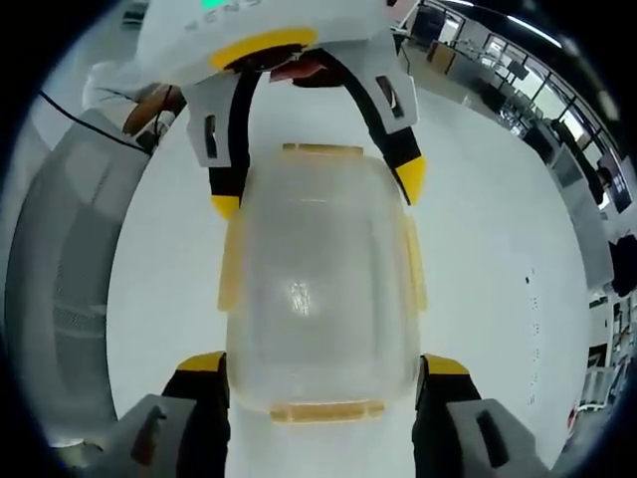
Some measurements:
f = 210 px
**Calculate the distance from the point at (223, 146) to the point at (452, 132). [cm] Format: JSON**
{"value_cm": 41.1}

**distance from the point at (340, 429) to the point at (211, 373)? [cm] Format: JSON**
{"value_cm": 13.9}

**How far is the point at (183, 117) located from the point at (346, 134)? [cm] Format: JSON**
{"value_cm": 30.7}

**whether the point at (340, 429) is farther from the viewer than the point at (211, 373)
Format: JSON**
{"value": true}

